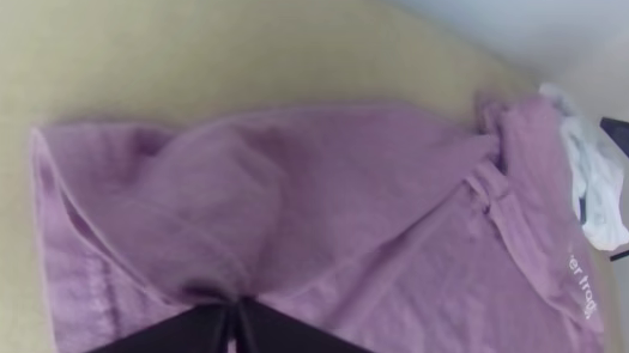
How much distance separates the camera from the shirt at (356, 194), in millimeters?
Depth: 223mm.
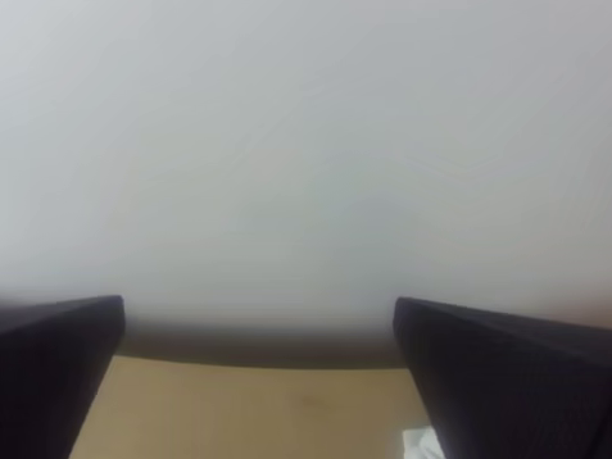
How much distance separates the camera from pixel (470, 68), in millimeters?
Depth: 369mm.
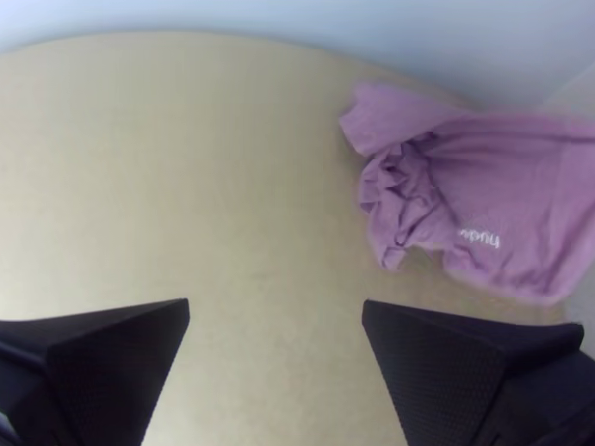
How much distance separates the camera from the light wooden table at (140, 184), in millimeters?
Depth: 228mm.
